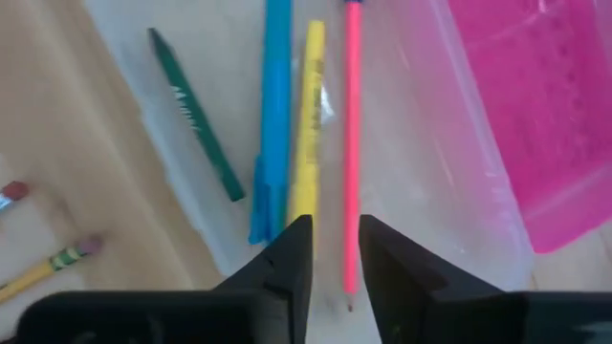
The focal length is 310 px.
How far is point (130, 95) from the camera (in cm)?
14.6
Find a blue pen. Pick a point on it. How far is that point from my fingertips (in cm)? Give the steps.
Where the fingertips would meet: at (336, 226), depth ≈ 10.9 cm
Blue pen: at (266, 216), depth ≈ 14.9 cm
Forward = object depth − fingertip depth = 14.9 − 10.9 = 4.0 cm
Right of the fingertips ≈ -3.0 cm
Down from the fingertips ≈ 0.2 cm
Distance = √(forward² + right² + down²) = √(4.0² + (-3.0)² + 0.2²) = 5.0 cm
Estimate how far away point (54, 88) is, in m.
0.14
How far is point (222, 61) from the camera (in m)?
0.15
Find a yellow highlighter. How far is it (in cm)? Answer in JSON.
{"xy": [304, 187], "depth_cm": 15.2}
